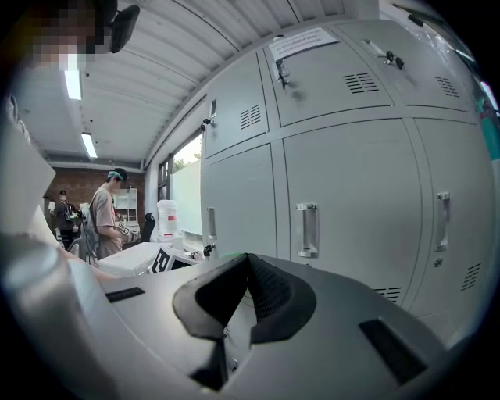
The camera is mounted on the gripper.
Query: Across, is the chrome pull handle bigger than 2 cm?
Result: Yes
